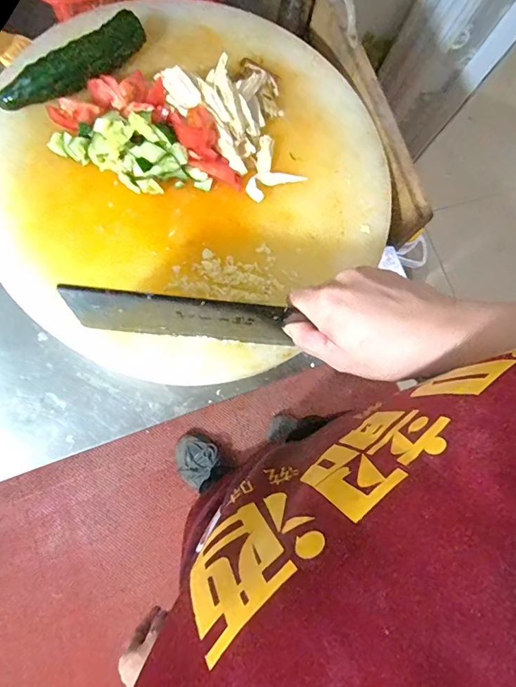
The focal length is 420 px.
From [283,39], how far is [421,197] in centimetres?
23.7

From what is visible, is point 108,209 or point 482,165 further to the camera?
point 482,165

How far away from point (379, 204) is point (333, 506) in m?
0.357

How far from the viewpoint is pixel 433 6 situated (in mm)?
820

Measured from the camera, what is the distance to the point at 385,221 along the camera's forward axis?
1.446 ft

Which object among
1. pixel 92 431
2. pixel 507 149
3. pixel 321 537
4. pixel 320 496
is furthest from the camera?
pixel 507 149

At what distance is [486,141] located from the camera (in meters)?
1.677

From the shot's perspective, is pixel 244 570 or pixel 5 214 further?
pixel 5 214

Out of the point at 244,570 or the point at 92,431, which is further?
the point at 92,431

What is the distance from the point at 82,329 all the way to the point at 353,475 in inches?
11.11

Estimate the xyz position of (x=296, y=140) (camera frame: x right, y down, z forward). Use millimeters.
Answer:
(42, -216, 446)

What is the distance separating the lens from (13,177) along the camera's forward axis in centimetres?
38.7

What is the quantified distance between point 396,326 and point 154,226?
257 millimetres

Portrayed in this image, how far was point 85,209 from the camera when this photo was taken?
0.400 metres

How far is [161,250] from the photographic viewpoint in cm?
40.3

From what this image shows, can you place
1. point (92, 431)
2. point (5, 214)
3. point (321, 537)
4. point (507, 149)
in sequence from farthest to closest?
point (507, 149), point (92, 431), point (5, 214), point (321, 537)

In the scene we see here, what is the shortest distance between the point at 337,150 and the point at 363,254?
0.121 meters

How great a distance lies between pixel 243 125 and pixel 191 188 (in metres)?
0.080

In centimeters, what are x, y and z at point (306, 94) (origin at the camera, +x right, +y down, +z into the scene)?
(5.4, -27.5, 46.0)

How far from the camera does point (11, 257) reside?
1.224ft

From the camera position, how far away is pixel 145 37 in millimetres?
424

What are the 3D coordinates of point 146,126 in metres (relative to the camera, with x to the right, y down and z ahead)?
(-0.102, -0.199, 0.383)

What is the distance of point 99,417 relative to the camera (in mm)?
432
